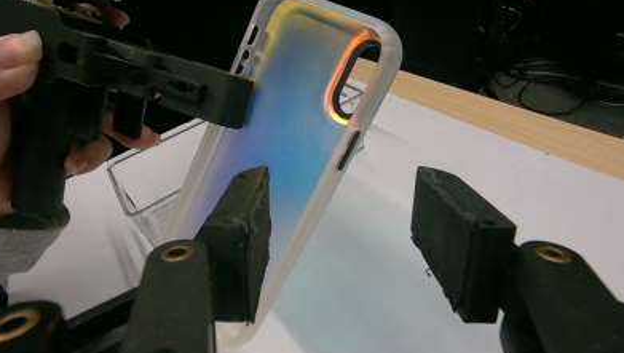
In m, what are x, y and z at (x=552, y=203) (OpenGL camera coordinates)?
(0.216, -0.024, -0.309)

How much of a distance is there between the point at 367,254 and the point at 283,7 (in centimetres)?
21.6

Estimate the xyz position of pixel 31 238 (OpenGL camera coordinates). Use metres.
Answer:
(-0.164, -0.036, -0.202)

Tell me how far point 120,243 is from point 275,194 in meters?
0.28

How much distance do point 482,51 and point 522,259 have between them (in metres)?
1.89

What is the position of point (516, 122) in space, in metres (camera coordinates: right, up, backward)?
(0.260, 0.069, -0.438)

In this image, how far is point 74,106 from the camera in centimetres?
16.4

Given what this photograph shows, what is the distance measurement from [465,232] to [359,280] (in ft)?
0.73

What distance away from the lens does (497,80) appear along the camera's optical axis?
5.611 feet

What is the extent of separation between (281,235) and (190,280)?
92mm

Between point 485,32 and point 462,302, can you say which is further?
point 485,32

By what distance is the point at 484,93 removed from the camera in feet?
5.38

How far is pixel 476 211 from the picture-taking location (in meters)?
0.07

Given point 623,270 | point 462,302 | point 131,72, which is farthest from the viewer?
point 623,270

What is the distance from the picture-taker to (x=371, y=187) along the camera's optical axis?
36.2 cm

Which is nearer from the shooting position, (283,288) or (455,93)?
(283,288)

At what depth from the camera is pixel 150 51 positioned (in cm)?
15.9

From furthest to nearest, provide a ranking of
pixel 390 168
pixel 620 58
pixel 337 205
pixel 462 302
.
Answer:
pixel 620 58, pixel 390 168, pixel 337 205, pixel 462 302

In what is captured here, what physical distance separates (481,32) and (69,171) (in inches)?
71.99

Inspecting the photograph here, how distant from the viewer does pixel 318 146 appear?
13.8 cm

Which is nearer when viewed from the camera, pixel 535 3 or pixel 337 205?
pixel 337 205

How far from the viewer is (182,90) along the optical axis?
152mm

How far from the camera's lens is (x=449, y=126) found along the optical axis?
16.48 inches
